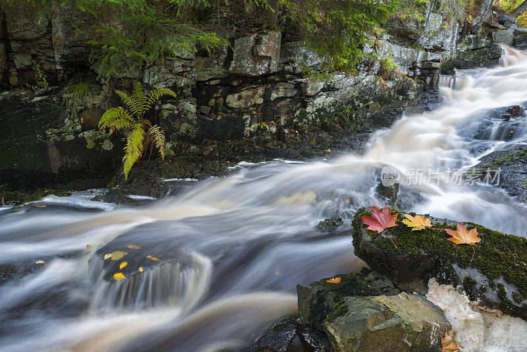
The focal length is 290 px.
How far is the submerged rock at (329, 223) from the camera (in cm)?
398.6
